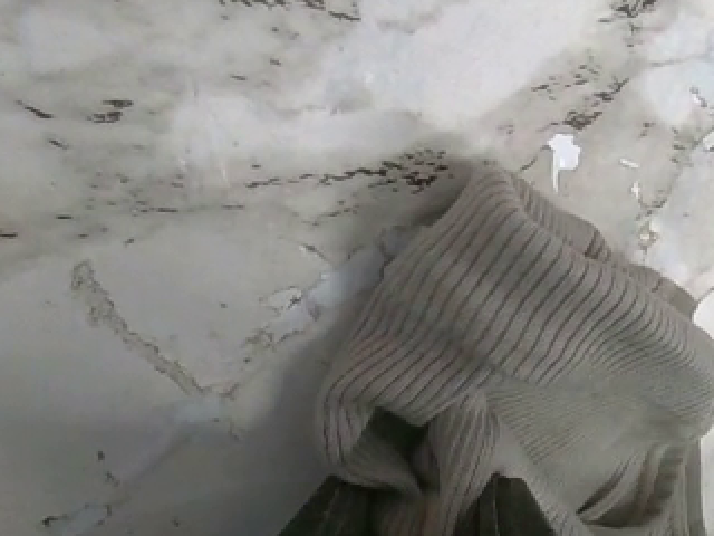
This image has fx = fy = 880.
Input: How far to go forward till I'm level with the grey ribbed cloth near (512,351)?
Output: 0.4 inches
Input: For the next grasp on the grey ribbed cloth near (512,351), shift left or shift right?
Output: Right
